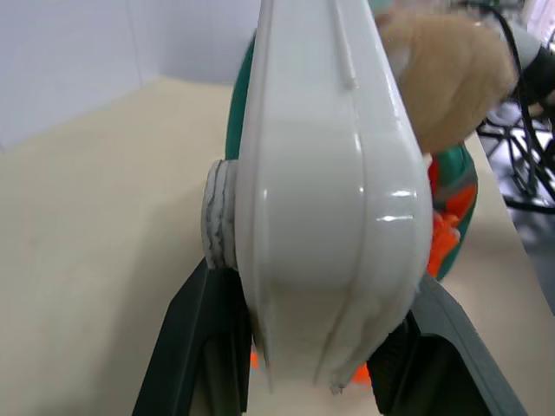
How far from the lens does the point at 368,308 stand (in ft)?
0.187

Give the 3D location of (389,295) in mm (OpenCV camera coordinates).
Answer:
(18, 14, 55)

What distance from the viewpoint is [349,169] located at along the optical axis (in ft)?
0.177

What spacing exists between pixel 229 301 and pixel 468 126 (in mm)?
166

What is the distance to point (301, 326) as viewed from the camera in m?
0.061

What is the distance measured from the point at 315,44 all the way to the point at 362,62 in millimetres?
10

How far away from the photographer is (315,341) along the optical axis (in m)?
0.065

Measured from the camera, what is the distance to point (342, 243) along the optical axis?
5.3 cm

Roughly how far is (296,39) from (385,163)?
0.032 m

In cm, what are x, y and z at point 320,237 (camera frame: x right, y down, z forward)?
(0.7, 0.4, 5.3)

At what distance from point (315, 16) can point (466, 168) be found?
0.244 m

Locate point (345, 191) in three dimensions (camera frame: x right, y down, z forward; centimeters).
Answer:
(1.1, -0.3, 5.3)

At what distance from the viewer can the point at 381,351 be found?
68 millimetres

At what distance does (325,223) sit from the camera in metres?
0.052

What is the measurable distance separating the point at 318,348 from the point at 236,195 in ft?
0.112

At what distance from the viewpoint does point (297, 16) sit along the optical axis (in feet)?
0.236

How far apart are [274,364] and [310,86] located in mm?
58

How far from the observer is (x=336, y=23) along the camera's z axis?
7.0 centimetres
